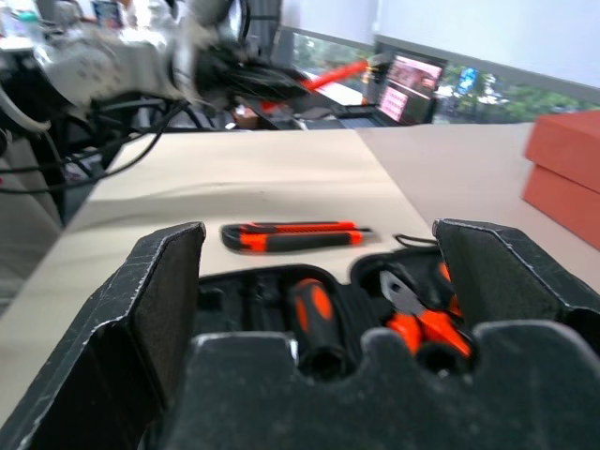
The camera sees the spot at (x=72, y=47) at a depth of 0.311m.
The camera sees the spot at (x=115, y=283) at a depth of 0.064m.
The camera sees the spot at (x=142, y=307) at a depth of 0.061m.
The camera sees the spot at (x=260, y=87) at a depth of 0.328m.
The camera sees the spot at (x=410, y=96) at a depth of 0.953m.
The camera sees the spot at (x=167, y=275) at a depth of 0.072m.
